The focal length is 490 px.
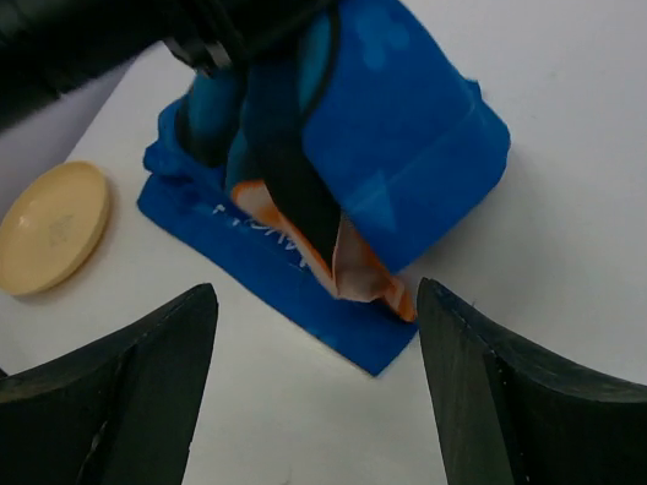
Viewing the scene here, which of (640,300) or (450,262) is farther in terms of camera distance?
(450,262)

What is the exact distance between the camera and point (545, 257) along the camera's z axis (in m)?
0.37

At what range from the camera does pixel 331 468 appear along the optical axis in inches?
14.81

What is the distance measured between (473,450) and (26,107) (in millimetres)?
213

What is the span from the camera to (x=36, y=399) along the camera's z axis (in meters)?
0.07

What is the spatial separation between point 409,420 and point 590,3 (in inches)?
16.84

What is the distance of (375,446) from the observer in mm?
369

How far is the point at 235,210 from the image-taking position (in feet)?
1.72

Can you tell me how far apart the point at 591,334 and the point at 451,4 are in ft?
1.28

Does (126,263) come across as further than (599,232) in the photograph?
Yes

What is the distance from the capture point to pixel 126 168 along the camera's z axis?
655mm

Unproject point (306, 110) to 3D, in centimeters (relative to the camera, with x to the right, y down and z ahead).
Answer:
(-0.9, -7.1, 25.8)

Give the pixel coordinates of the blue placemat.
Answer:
[417, 141]

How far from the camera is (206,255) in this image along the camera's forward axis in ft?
1.72

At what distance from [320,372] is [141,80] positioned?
0.56 m

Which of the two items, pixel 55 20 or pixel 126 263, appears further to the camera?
pixel 126 263

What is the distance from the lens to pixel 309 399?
0.41m

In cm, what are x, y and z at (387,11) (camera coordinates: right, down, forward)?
(3.5, -12.5, 25.6)
